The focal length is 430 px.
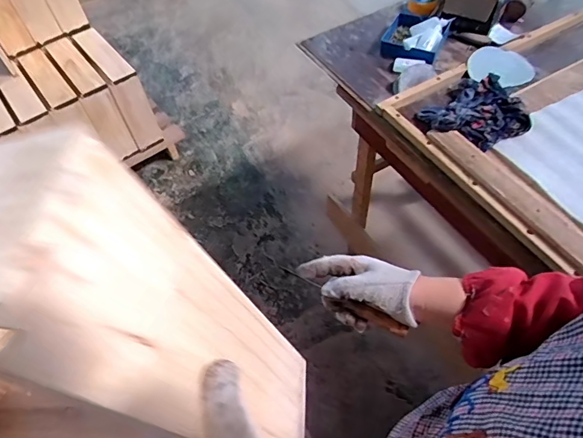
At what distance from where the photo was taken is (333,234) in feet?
5.527

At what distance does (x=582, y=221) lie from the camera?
736 mm

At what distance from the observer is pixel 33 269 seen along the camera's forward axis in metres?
0.172

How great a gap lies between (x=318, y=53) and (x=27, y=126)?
3.490 feet

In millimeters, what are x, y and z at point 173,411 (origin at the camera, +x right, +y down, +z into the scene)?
(-67, 108, 244)

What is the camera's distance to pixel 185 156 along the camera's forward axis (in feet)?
6.550

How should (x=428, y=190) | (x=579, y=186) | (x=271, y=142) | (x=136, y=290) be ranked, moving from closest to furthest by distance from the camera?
(x=136, y=290), (x=579, y=186), (x=428, y=190), (x=271, y=142)

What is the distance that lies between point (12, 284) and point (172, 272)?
0.349ft

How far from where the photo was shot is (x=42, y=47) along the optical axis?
1749 millimetres

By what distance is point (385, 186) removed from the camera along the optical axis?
172.3 cm

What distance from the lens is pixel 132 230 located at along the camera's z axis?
0.236m

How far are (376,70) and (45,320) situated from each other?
3.371 feet

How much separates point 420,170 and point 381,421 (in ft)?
2.655

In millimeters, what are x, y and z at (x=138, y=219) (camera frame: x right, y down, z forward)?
(-86, 0, 242)

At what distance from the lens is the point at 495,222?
80.4 centimetres

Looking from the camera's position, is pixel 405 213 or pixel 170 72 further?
pixel 170 72

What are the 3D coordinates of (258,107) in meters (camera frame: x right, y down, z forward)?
(-0.162, -0.551, 2.132)

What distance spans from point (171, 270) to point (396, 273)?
302 millimetres

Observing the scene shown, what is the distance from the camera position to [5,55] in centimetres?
162.7

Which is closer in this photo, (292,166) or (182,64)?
(292,166)

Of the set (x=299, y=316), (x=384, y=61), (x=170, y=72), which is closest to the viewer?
(x=384, y=61)

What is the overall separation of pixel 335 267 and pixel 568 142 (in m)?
0.610

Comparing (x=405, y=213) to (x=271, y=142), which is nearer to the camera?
(x=405, y=213)
